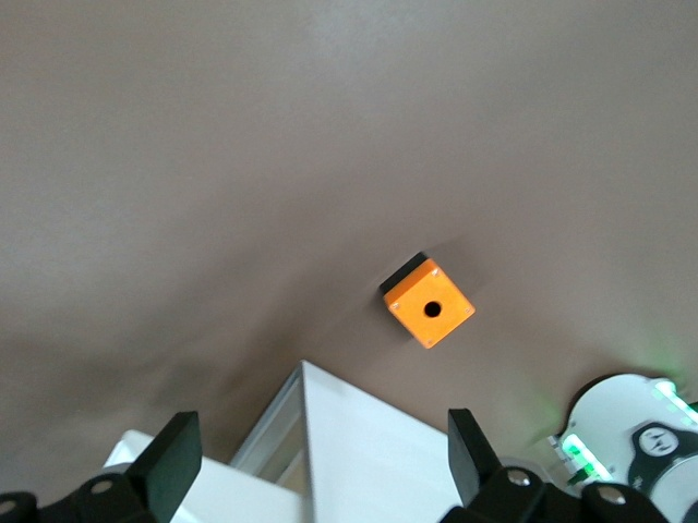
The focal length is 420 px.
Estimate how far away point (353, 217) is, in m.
0.505
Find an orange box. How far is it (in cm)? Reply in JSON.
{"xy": [420, 294], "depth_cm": 48.0}
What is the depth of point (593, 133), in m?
0.504
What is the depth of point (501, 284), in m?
0.559
